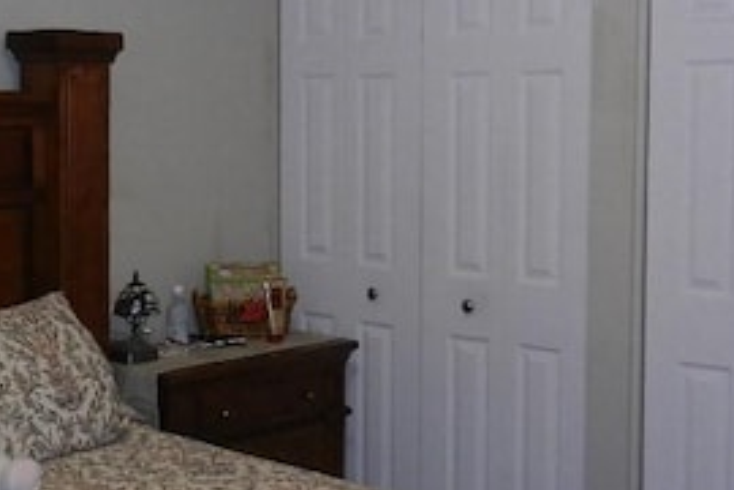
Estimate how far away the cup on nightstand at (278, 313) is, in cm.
379.5
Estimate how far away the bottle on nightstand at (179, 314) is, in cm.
375.1
